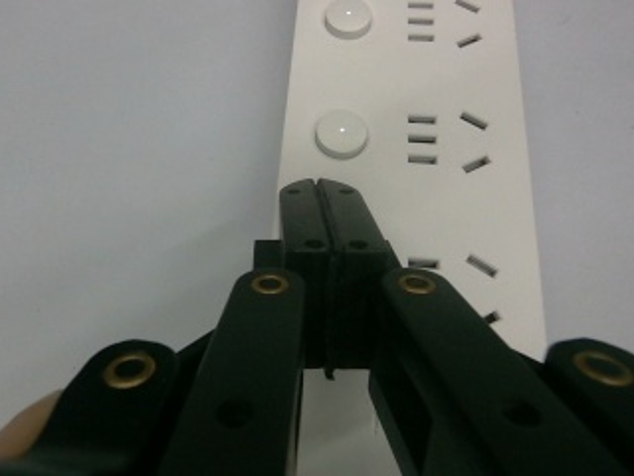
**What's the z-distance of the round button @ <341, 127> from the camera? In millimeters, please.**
Around 124 mm.

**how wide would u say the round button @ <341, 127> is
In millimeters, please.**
It's about 15 mm across.

